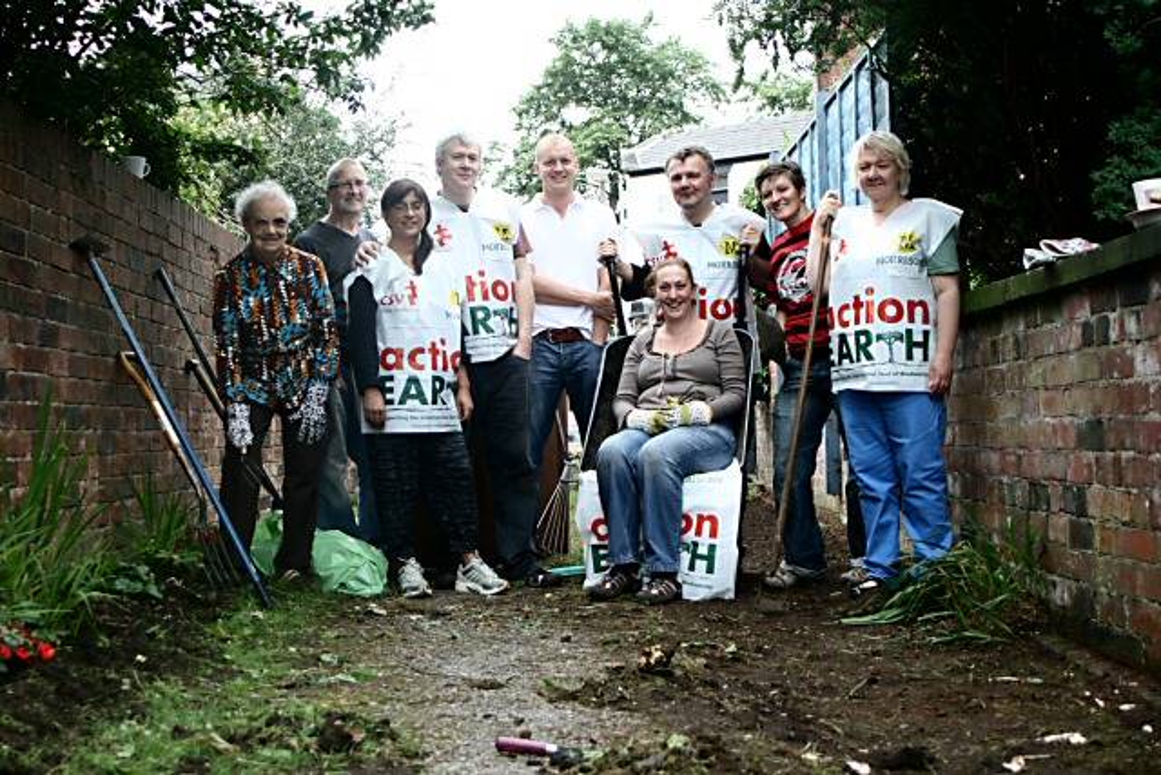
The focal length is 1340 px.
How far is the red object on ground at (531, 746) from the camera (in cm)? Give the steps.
Endpoints: (494, 744), (560, 749)
True size: about 15.5 cm
Apparent size = sqrt((560 - 494)^2 + (749 - 744)^2) = 66 px
Distance = focal length * true size / apparent size = 1340 * 15.5 / 66 = 314.7 cm
